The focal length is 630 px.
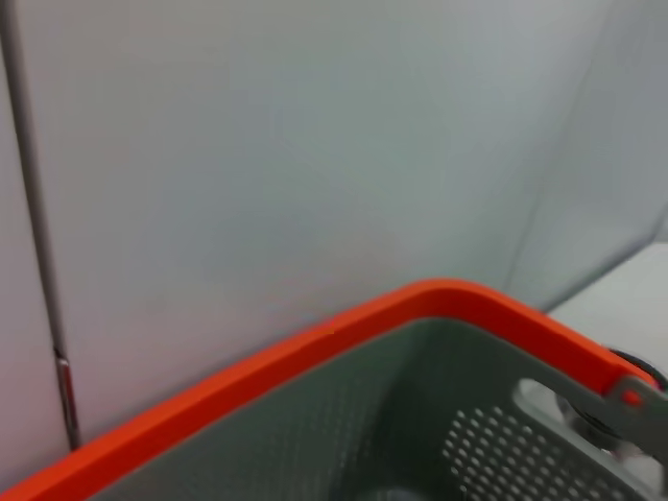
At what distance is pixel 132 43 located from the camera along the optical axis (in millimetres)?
214

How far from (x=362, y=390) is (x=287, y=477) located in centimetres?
6.8

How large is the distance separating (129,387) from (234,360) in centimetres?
6.1

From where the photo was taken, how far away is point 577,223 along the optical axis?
60.7cm

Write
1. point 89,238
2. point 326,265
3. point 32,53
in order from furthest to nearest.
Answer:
point 326,265
point 89,238
point 32,53

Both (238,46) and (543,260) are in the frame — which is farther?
(543,260)

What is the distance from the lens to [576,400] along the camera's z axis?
0.359m

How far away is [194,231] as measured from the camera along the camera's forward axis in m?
0.276

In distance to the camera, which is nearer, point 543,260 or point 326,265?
point 326,265

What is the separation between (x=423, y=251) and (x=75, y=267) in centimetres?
24.1

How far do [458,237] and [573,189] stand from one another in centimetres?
16.6

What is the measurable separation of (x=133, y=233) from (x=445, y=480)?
0.299 meters

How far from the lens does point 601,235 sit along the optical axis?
0.678 metres

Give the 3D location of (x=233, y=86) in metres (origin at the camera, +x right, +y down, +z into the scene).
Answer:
(-0.037, -0.066, 0.250)

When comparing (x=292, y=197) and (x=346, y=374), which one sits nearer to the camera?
(x=292, y=197)

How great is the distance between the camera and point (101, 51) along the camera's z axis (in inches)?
8.20

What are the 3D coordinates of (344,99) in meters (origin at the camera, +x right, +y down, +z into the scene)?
(0.008, -0.072, 0.297)

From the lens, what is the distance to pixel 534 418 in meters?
0.384

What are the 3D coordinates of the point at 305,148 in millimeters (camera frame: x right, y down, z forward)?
(-10, -49, 296)

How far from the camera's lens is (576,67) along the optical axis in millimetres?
441

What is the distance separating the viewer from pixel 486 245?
49.2 centimetres

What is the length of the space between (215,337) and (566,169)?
1.113ft

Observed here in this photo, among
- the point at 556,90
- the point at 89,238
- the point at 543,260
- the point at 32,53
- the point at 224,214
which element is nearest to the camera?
the point at 32,53
